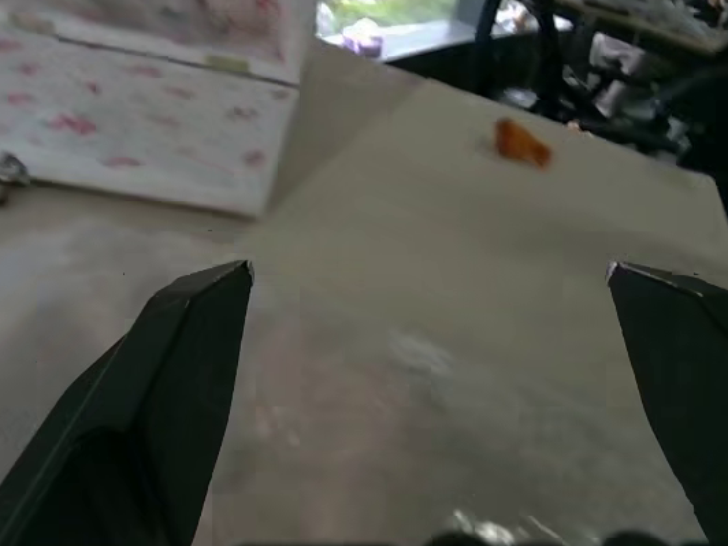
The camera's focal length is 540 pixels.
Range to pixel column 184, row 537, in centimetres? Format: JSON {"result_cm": 7.2}
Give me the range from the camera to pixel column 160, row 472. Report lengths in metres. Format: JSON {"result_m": 0.066}
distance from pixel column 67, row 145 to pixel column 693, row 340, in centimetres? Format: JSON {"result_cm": 32.1}
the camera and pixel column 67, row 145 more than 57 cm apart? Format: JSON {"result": false}
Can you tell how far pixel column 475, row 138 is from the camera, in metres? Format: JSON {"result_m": 0.495}
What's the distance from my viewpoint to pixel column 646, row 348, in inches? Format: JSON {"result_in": 3.5}
